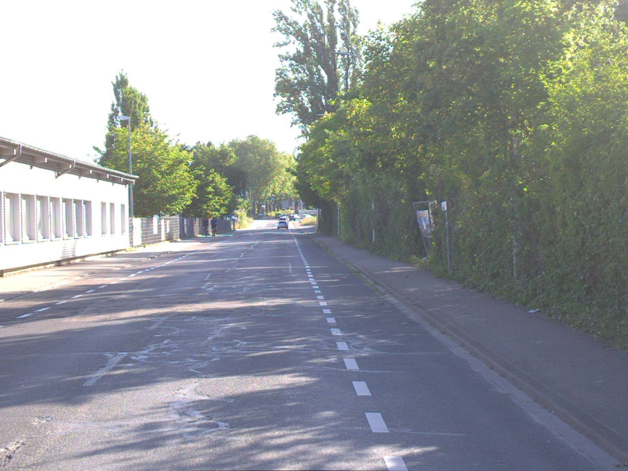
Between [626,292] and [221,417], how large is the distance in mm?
7979

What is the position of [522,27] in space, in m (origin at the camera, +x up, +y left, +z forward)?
(3.36, -3.39, 21.91)

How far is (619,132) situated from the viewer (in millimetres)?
16181

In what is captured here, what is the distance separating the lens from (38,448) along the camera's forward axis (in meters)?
8.75

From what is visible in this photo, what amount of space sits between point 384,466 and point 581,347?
7.05m

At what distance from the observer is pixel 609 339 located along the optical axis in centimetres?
1575

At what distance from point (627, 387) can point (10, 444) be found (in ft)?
18.0

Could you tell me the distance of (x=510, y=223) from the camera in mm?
24831

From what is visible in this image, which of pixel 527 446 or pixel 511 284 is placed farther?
pixel 511 284

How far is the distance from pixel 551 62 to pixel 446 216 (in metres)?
15.7

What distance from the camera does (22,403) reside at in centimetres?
1101

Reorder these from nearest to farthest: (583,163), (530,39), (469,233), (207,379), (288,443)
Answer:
(288,443), (207,379), (583,163), (530,39), (469,233)

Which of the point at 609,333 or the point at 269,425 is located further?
the point at 609,333

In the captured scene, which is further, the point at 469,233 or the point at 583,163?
the point at 469,233

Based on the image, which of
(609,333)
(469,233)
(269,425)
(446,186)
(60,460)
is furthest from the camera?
(446,186)

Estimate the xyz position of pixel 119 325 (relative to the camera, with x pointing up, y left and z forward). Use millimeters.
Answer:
(-1243, 2723, 18757)

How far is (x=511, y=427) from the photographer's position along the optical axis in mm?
9870

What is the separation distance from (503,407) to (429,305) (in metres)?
11.6

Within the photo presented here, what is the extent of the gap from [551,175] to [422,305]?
3.26 meters

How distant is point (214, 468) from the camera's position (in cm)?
814

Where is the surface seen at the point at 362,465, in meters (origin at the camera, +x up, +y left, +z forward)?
(-1.39, -0.29, 8.20)

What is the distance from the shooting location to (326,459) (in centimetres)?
845

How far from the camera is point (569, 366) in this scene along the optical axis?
1327 cm
